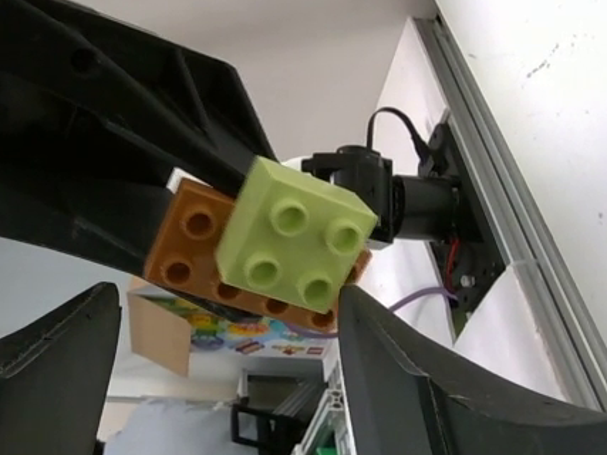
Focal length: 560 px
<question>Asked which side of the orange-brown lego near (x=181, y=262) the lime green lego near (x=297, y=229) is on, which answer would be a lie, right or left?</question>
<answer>left</answer>
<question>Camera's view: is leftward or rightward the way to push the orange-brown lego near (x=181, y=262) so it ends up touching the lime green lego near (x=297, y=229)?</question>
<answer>rightward</answer>
